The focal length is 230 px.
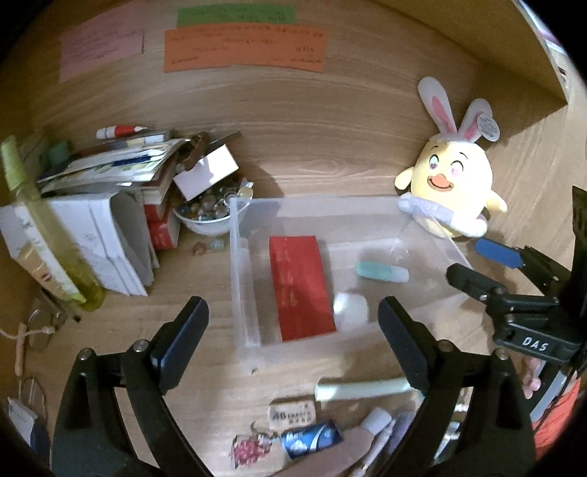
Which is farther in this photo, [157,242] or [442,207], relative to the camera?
[442,207]

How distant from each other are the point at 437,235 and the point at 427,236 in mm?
21

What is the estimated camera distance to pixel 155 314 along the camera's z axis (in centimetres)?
20.4

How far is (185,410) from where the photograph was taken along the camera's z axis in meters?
0.140

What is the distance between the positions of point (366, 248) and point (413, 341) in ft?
0.822

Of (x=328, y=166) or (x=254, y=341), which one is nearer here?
(x=254, y=341)

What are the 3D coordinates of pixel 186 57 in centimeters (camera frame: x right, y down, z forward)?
(-13.1, -22.2, 18.8)

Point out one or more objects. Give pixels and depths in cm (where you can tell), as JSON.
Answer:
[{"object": "mint tube", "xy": [380, 272], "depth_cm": 26.4}, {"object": "white roll", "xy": [350, 310], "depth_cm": 23.4}, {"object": "red packet", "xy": [301, 288], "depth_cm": 22.8}, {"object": "clear bin", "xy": [240, 278]}]

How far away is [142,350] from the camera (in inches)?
2.47

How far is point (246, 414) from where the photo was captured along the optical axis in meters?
0.149

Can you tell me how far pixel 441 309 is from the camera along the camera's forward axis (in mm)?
190

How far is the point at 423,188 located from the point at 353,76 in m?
0.210

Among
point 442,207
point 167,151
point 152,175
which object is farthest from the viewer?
point 442,207

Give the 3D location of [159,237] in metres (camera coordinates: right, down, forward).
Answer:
(-0.161, 0.001, 0.237)

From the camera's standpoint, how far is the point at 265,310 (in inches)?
9.07

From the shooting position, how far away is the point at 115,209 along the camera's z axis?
0.148 m

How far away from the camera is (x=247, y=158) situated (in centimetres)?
31.4

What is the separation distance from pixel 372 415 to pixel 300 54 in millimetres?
407
